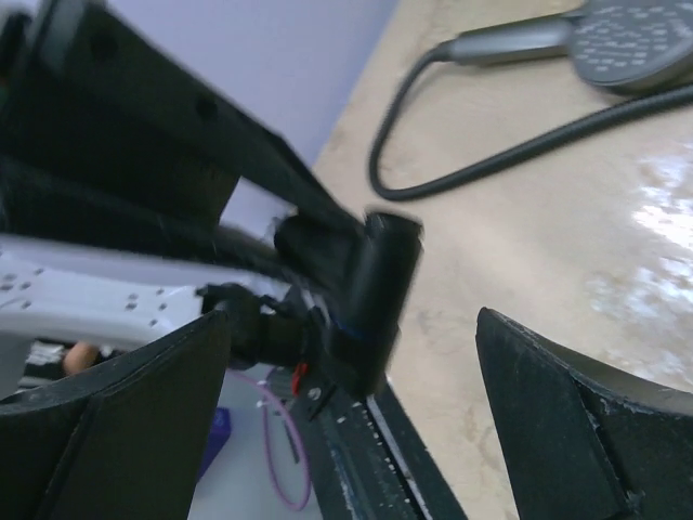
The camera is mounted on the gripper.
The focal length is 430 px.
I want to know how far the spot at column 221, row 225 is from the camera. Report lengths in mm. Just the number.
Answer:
168
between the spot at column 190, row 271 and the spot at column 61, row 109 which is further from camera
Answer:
spot at column 190, row 271
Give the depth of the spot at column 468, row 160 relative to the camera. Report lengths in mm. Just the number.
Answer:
411
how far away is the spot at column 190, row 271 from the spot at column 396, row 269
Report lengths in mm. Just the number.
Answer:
689
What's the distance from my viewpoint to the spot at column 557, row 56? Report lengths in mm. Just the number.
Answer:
352
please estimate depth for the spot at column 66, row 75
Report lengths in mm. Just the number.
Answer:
115
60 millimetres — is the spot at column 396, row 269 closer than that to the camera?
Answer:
no
